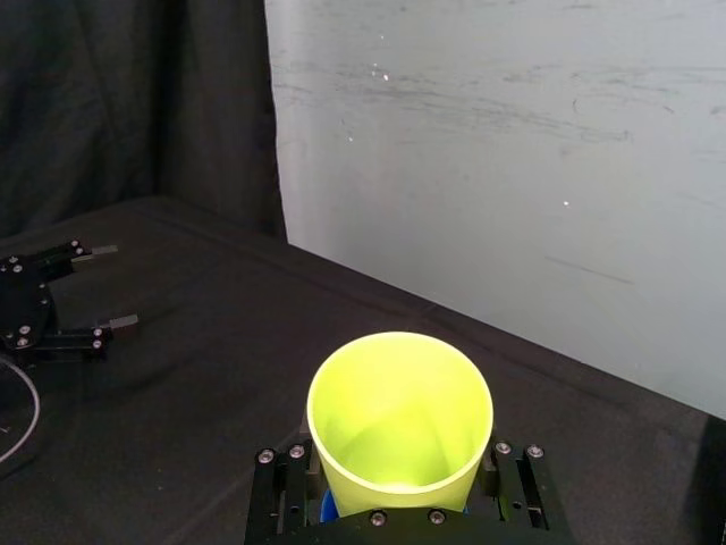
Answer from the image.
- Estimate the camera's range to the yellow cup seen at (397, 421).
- 0.185 m.
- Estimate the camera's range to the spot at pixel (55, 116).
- 0.626 m.
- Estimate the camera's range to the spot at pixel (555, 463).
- 0.314 m.
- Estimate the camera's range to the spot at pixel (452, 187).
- 0.719 m.
